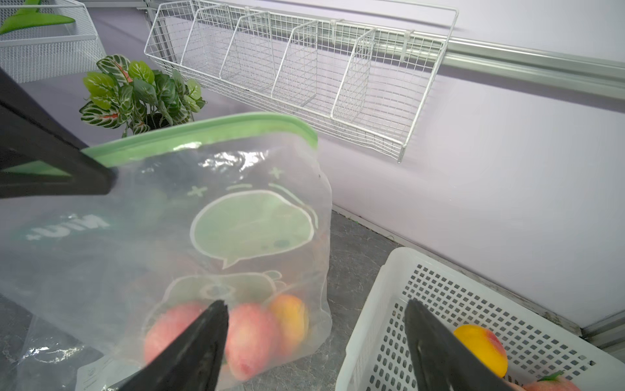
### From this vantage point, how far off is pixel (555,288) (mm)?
413 millimetres

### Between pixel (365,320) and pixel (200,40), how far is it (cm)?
72 centimetres

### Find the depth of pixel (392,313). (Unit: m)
0.43 metres

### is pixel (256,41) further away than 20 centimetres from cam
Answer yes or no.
Yes

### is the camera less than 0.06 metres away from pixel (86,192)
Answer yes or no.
No

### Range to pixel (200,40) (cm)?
58 centimetres

